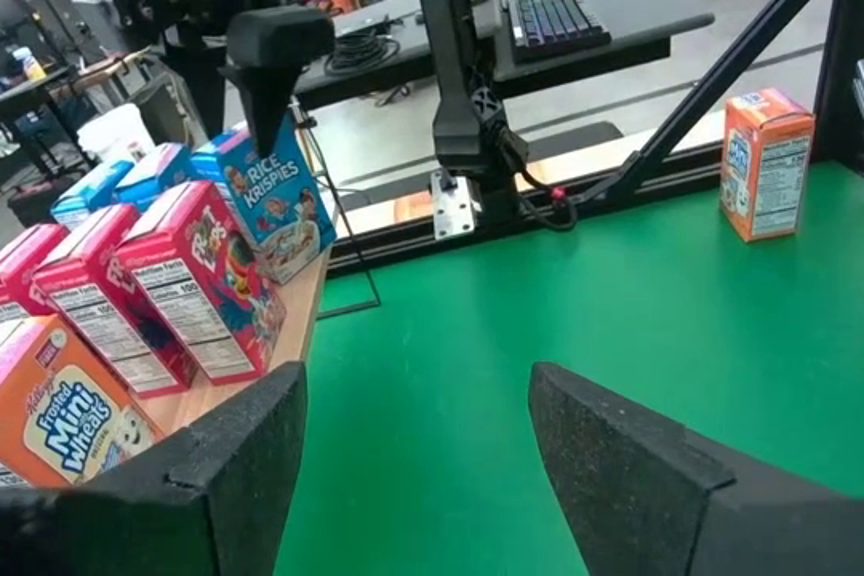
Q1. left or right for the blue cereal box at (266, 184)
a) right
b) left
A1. b) left

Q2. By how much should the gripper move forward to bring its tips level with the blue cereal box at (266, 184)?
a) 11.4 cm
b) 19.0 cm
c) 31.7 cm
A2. c) 31.7 cm

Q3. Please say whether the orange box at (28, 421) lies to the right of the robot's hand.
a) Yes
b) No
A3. b) No

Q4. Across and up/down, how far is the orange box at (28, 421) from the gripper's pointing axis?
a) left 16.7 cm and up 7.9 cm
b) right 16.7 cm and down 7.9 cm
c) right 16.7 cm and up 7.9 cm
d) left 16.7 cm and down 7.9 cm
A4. d) left 16.7 cm and down 7.9 cm

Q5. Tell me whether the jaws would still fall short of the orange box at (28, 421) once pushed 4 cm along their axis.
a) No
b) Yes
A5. b) Yes

